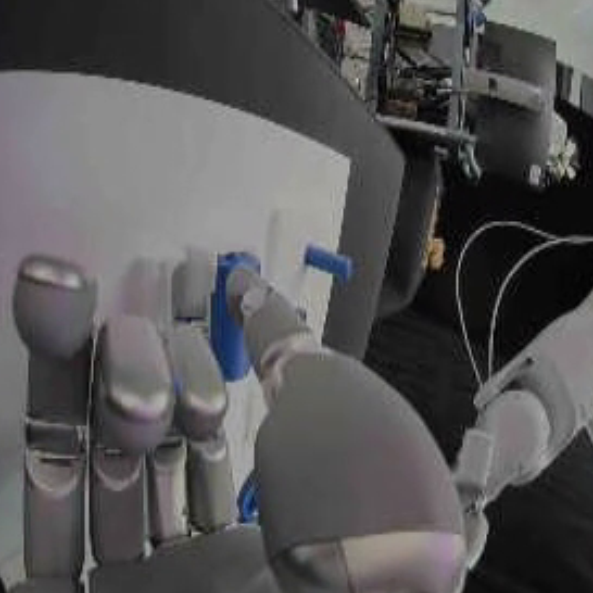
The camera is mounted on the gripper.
Of the point at [400, 374] and the point at [209, 205], the shallower in depth is the point at [209, 205].
The point at [61, 70] appears at a camera distance of 3 in.
The distance between the lens and the point at [235, 407] is 9 in.
Measured from the camera, the point at [348, 203] is 15 in away.
Along the camera's viewing axis, the point at [352, 150] is 14 in out.
Along the camera's viewing axis, the point at [3, 309] is 3 in out.
